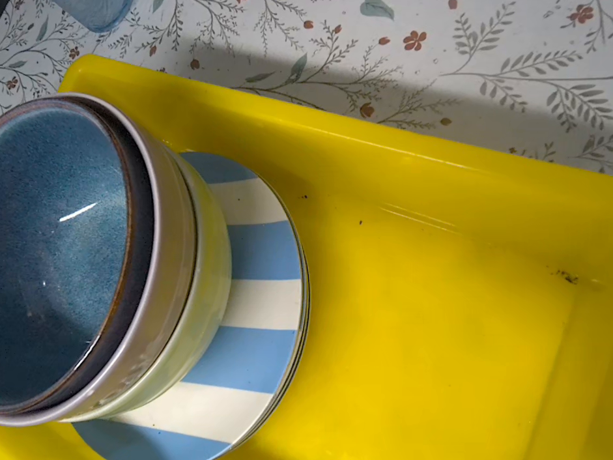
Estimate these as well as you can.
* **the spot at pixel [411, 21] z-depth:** 344 mm
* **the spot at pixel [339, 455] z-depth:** 271 mm
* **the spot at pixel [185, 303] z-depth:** 205 mm
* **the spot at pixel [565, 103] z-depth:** 289 mm
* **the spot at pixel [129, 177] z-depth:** 189 mm
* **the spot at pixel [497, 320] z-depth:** 263 mm
